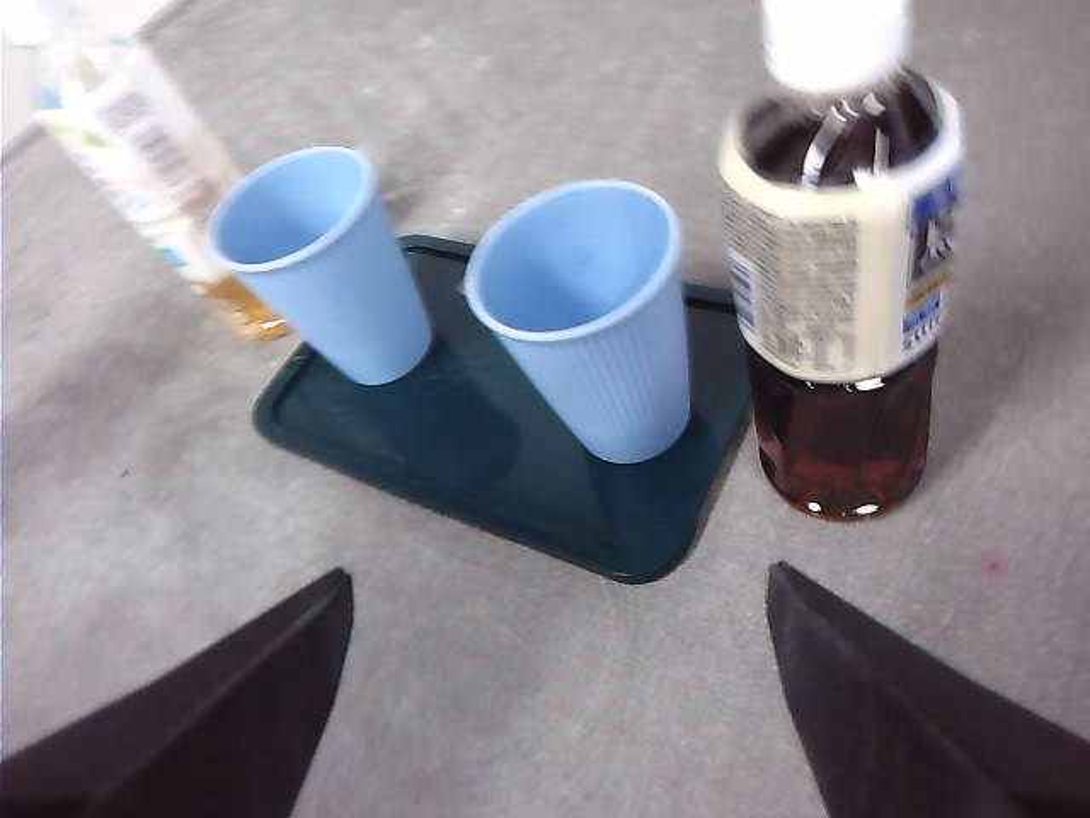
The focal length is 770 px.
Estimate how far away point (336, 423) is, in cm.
41.5
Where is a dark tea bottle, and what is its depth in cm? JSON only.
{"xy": [833, 290], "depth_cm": 21.0}
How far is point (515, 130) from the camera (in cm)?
53.1
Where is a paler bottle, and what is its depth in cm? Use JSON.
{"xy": [143, 161], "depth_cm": 36.9}
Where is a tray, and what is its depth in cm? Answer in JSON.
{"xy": [496, 443], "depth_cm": 37.8}
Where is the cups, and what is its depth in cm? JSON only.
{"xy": [326, 266], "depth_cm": 34.3}
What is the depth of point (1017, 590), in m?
0.28
